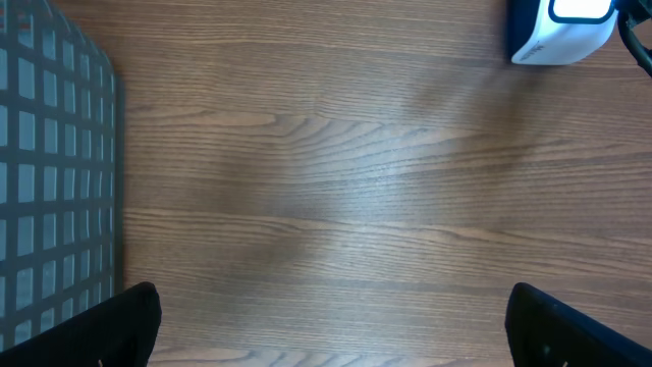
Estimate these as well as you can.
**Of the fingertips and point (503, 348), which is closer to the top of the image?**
the fingertips

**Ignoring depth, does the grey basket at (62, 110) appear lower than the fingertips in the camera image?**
no

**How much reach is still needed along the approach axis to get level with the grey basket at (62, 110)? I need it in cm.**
~19.3 cm

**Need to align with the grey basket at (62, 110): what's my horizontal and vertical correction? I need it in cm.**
left 21.4 cm; up 1.0 cm

